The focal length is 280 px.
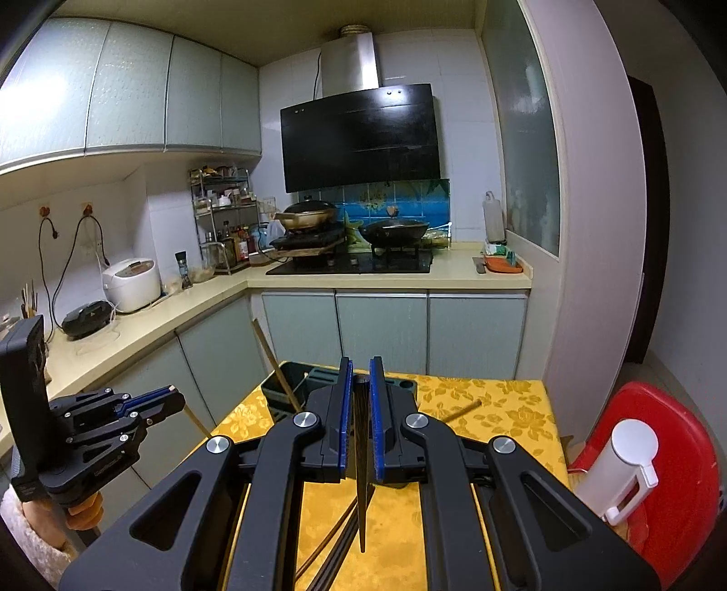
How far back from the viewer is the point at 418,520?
28.9cm

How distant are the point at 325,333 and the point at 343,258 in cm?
39.1

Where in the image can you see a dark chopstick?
[362, 478]

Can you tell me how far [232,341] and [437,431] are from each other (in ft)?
4.028

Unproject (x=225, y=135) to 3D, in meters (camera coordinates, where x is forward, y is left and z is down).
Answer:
(1.212, 0.739, -0.892)

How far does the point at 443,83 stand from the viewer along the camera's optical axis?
44.76 inches

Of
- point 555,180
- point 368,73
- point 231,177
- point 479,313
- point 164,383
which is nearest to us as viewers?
point 555,180

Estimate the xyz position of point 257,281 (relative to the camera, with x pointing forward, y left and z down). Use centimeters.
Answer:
(118.7, 46.0, -7.7)

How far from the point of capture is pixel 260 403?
567 mm

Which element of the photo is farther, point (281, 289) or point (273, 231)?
point (273, 231)

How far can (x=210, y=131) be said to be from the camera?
43.36 inches

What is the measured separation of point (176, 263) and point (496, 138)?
1785 millimetres

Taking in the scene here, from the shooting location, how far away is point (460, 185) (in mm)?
1323

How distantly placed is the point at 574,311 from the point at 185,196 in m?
1.734

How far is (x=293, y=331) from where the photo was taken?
1.235 metres

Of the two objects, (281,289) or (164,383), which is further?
(281,289)

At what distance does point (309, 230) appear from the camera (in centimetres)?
129.4

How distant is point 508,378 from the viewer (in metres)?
1.026
